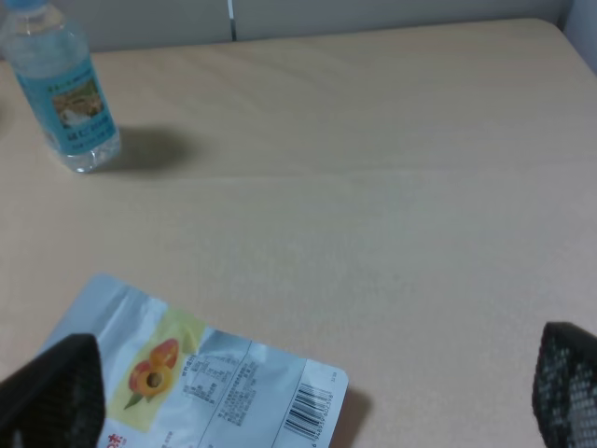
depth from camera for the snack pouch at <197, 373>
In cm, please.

~37.1 cm.

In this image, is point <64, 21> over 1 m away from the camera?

No.

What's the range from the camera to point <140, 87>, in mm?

~614 mm.

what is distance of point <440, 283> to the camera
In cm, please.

~44.8 cm.

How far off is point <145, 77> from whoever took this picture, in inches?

~24.6 in.

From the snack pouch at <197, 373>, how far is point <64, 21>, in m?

~0.293 m.

